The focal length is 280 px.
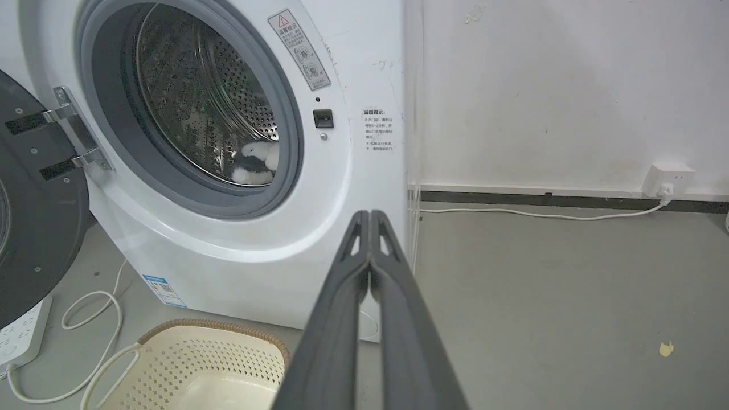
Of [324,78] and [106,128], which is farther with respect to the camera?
[106,128]

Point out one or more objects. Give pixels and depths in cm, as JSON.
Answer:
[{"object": "basket", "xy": [211, 364], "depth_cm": 54.3}, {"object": "panda", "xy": [256, 162], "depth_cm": 57.0}]

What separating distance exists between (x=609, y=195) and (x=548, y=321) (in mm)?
476

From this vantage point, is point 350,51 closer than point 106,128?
Yes

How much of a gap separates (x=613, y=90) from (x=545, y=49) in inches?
8.06

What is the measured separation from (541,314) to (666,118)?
602 mm

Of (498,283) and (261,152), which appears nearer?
(261,152)

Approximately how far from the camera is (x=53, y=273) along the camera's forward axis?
432 mm

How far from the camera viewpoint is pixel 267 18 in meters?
0.28

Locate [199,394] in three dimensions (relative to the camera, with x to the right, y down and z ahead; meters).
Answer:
(-0.321, 0.382, 0.528)

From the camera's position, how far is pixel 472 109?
2.533 ft

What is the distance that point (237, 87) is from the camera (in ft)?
1.81

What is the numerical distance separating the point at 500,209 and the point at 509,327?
0.41 m

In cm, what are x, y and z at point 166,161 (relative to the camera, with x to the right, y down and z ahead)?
(-35.1, -7.0, 49.2)

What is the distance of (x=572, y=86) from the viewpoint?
68.4 cm

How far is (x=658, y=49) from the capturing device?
60.1cm

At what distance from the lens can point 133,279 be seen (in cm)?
80.2

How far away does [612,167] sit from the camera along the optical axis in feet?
2.50
